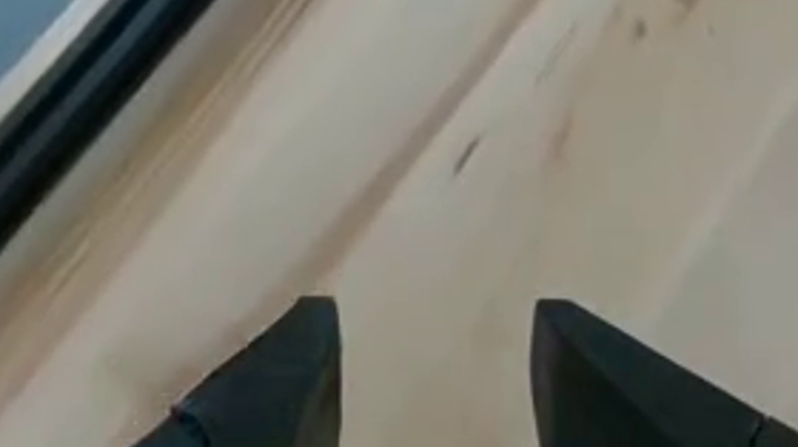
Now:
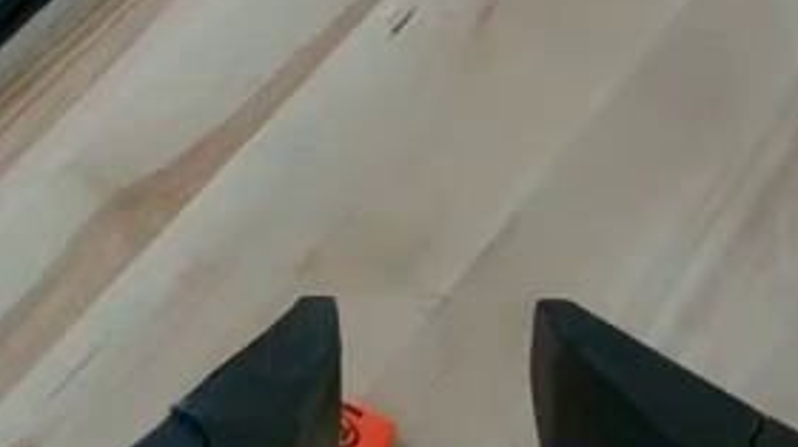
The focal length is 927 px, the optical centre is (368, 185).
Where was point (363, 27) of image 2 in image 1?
[421, 164]
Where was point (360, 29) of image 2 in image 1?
[418, 168]
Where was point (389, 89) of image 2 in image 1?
[456, 237]
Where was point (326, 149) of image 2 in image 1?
[390, 315]
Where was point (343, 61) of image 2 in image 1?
[401, 207]
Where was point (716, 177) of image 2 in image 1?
out of view
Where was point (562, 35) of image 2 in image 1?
[654, 153]
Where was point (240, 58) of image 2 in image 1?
[286, 214]
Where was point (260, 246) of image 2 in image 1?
hidden
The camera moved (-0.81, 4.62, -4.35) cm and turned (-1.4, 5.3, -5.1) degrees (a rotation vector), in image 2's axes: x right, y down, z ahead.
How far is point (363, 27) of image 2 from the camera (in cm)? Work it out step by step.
Match in image 1: (421, 164)
Lens distortion: small
Without the rotation = (421, 164) rotated by (1.4, -5.3, 5.1) degrees = (338, 142)
Disparity in y = 142 - 27 = 115 px
Pixels from centre = 142 - 185 = -43 px
Depth = (focal length × move down - pixels from centre × move ahead) / disparity = (927 × 4.62 - (-43) × (-4.35)) / 115 = (4282.74 - 187.05) / 115 = 4095.69 / 115 = 35.6 cm
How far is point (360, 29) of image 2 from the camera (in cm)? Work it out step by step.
Match in image 1: (418, 168)
Lens distortion: small
Without the rotation = (418, 168) rotated by (1.4, -5.3, 5.1) degrees = (335, 146)
Disparity in y = 146 - 29 = 117 px
Pixels from centre = 146 - 185 = -39 px
Depth = (focal length × move down - pixels from centre × move ahead) / disparity = (927 × 4.62 - (-39) × (-4.35)) / 117 = (4282.74 - 169.65) / 117 = 4113.09 / 117 = 35.2 cm
